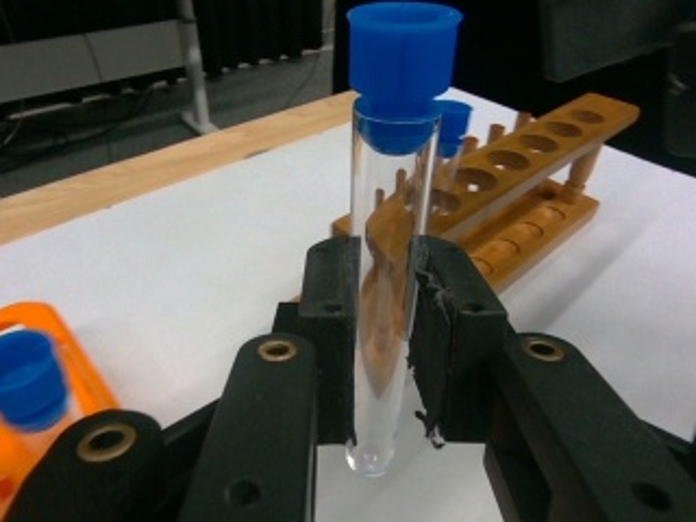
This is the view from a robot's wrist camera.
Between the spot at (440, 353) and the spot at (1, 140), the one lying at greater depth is the spot at (1, 140).
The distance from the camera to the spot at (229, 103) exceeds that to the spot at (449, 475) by 183.1cm.
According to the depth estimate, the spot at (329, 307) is 8.0cm from the camera.
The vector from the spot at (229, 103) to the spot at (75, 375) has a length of 203.9cm.
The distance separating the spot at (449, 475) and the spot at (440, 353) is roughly 14.7cm.
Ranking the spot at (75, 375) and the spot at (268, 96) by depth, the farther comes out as the spot at (268, 96).
